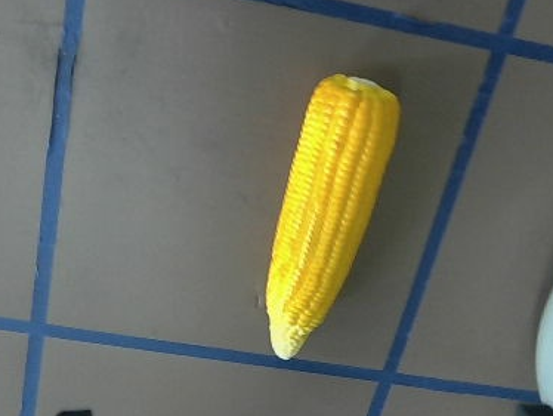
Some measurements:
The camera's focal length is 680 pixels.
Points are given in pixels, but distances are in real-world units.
The spot at pixel (351, 310) and the spot at pixel (544, 280): distance?
Around 13.2 centimeters
Camera-to-spot at pixel (544, 280) range?
Around 47.2 centimeters
Which lies at the greater depth: the spot at pixel (58, 135) or the spot at pixel (423, 407)?
The spot at pixel (423, 407)
